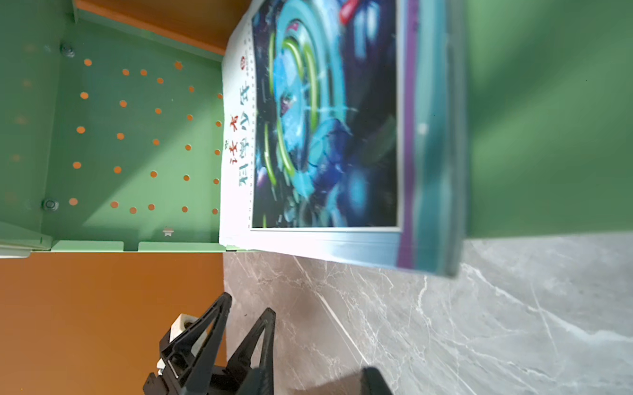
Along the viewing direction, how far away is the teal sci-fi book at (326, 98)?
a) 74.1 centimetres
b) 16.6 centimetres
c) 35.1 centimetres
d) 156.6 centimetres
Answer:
b
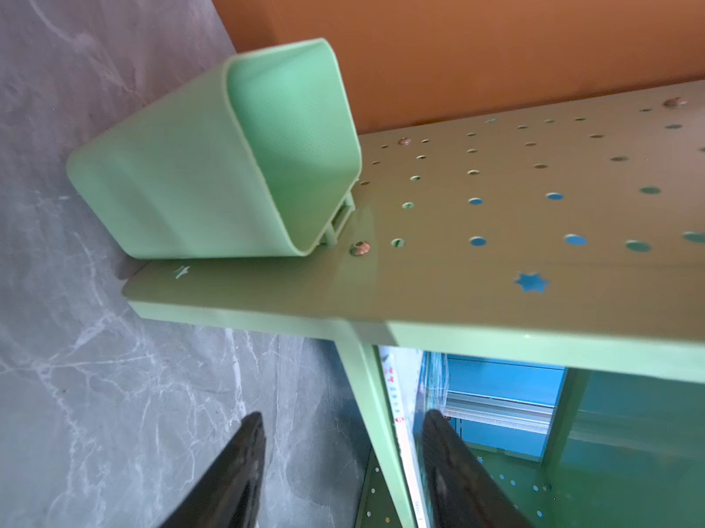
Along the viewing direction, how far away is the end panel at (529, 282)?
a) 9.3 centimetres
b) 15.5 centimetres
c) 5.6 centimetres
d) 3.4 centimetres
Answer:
a
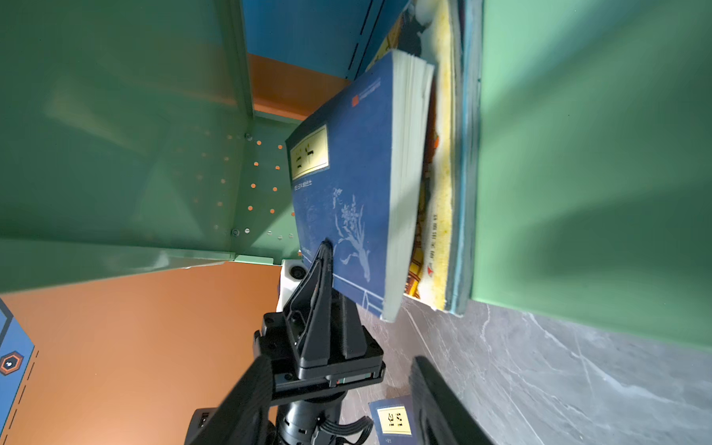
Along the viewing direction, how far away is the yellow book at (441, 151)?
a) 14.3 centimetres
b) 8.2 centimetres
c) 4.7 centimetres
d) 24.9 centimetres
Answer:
a
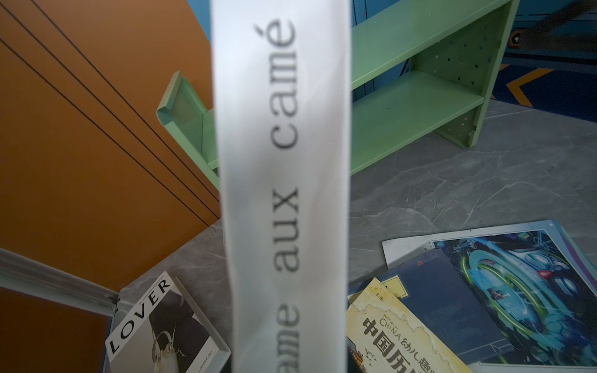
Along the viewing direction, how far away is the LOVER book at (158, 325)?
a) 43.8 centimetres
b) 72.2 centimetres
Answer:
a
